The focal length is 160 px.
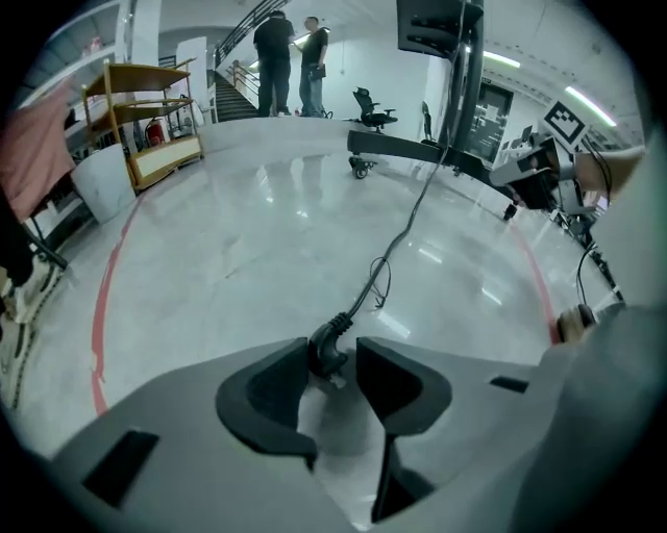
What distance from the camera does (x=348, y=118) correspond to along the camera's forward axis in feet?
9.361

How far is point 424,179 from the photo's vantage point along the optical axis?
453 mm

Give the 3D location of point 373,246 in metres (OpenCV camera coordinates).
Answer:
(0.052, -0.020, 0.183)

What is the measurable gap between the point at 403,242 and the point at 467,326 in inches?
4.85

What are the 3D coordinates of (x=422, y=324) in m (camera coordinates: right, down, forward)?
(0.078, 0.052, 0.116)

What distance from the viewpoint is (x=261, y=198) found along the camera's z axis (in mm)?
273

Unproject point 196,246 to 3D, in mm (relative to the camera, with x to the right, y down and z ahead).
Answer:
(-179, -23, 173)

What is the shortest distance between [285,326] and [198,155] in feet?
4.757

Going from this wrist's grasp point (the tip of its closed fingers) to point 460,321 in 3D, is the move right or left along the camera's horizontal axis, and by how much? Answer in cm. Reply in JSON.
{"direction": "right", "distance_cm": 11.3}

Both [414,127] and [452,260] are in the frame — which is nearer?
[452,260]

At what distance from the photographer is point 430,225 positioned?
0.233 metres

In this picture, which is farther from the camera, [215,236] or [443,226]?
[443,226]

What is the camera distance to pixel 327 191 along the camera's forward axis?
30.1 cm

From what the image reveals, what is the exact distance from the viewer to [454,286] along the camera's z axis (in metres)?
0.146

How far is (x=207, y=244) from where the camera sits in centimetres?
17.6

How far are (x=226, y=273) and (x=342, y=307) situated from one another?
4.73 inches

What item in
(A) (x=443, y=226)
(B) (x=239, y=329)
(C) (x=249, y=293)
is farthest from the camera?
(A) (x=443, y=226)

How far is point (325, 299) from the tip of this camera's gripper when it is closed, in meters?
0.033

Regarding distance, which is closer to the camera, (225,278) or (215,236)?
(225,278)

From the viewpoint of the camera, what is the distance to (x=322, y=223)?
0.214 meters

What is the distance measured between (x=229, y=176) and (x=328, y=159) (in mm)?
355

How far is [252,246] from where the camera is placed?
0.175m

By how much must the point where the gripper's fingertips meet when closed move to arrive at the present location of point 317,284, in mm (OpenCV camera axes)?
(-20, -34, 31)

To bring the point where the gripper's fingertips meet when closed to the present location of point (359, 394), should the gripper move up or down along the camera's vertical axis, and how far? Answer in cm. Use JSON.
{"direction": "down", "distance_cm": 4.6}

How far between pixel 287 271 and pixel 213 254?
0.100 metres

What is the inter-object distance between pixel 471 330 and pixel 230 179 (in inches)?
22.78

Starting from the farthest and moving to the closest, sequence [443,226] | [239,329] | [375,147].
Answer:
[375,147] → [443,226] → [239,329]
